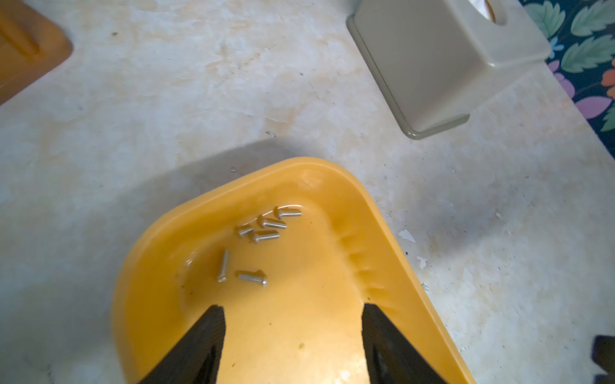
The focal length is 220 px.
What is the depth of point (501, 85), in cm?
23.6
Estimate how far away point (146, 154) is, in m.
0.193
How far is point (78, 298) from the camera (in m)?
0.153
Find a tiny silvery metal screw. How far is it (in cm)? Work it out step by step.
Location: (261, 280)
Edges: (238, 278), (266, 281)
Size in pixels = sqrt((266 - 238)**2 + (281 - 278)**2) = 28 px
Actual size ~ 2.4 cm
Distance = focal length * actual size / size in pixels = 220 * 2.4 / 28 = 18.9 cm
